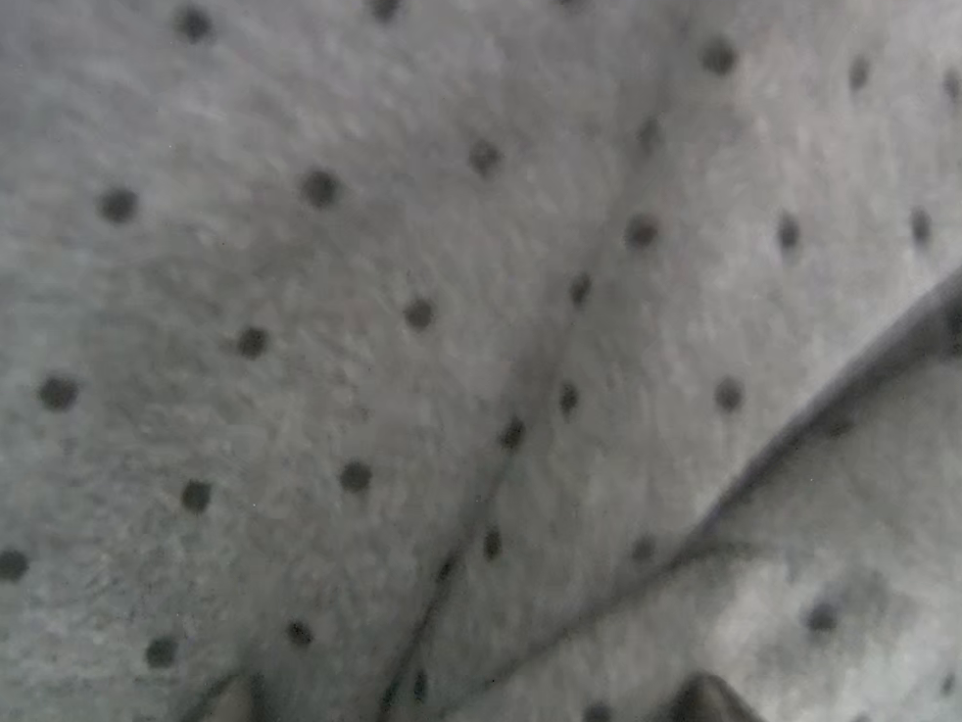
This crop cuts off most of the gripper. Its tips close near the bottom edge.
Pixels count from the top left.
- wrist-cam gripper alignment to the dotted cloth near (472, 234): right by 0.001m; up by 0.059m
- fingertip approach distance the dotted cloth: 0.020m
